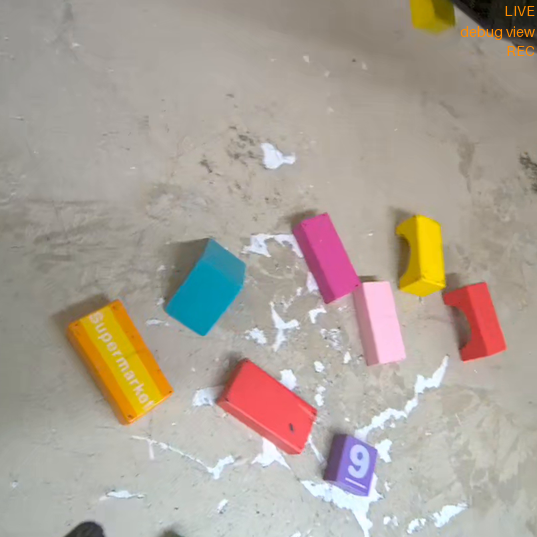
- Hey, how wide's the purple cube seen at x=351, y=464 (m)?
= 0.034
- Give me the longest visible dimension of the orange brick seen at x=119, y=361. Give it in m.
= 0.058
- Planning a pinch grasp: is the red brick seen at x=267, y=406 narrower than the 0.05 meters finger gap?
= Yes
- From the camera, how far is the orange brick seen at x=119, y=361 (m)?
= 0.238
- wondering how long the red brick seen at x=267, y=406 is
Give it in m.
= 0.062
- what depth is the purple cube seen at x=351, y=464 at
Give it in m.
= 0.301
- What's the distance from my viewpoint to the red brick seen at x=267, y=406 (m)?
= 0.277
